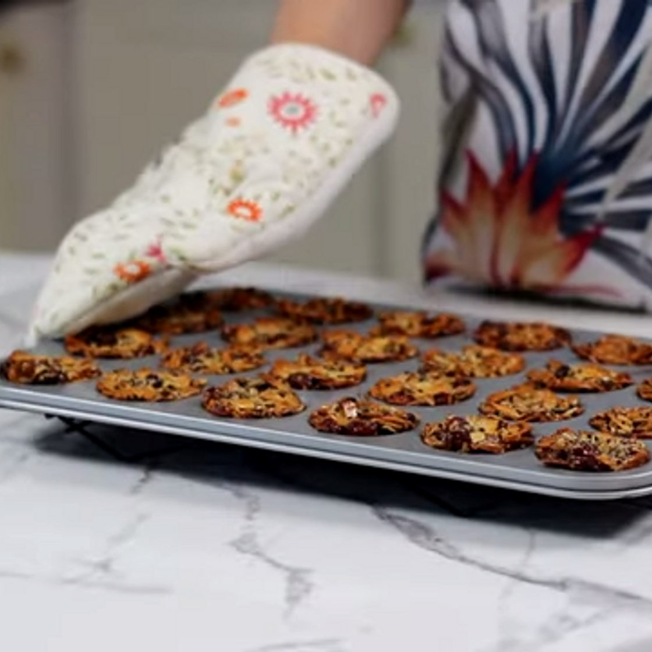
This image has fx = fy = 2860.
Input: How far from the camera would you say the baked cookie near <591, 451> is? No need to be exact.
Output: The camera sees the baked cookie near <591, 451> at a depth of 131 centimeters.
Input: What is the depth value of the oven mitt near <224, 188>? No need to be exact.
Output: The depth of the oven mitt near <224, 188> is 159 centimeters.
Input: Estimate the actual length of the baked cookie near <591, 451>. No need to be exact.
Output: The real-world length of the baked cookie near <591, 451> comes to approximately 5 centimeters.
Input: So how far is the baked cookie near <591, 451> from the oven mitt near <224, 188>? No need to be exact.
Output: The straight-line distance between the baked cookie near <591, 451> and the oven mitt near <224, 188> is 36 centimeters.
